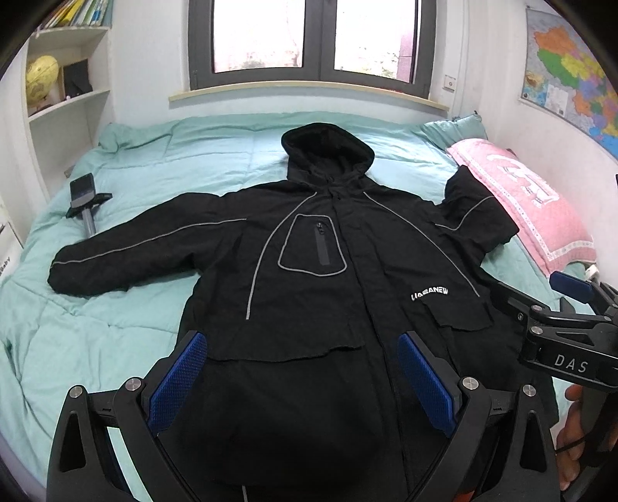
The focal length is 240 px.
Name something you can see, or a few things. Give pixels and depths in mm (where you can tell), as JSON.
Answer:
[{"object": "window", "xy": [309, 39]}, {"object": "black hooded jacket", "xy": [309, 270], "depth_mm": 370}, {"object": "bed", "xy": [116, 328], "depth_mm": 266}]

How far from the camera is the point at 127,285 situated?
1.072 feet

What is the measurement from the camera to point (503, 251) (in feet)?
1.462

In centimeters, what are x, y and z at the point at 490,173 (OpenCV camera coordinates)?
(68.6, -32.8, 63.4)

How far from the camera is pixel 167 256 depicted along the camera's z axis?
13.35 inches

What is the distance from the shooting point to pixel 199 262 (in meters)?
0.341

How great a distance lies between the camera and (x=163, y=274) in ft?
1.120

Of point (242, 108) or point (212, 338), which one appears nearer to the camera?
point (212, 338)

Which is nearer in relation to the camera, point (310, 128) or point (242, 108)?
point (310, 128)

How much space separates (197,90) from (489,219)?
114.2 centimetres

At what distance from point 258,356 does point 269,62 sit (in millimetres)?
1220

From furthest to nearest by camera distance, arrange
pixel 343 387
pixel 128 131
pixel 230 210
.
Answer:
1. pixel 128 131
2. pixel 230 210
3. pixel 343 387

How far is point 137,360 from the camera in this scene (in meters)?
0.238

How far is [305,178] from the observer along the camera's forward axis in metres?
0.563

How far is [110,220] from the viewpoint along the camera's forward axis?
45.8 cm

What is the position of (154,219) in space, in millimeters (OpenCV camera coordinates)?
(-312, -91, 422)

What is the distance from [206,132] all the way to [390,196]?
2.516ft

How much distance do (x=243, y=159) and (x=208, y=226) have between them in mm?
381
